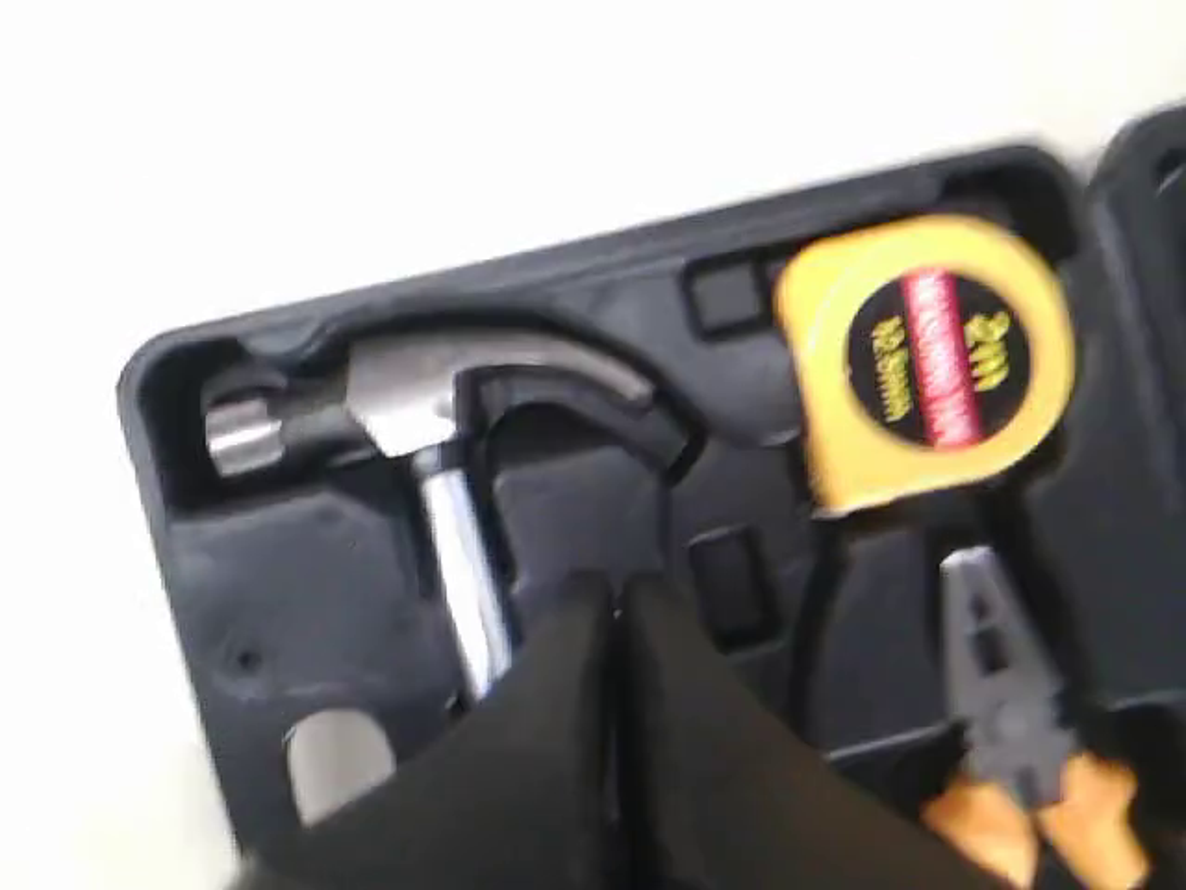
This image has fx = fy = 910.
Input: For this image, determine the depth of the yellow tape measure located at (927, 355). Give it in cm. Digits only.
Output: 18.9
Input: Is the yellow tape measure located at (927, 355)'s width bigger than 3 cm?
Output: yes
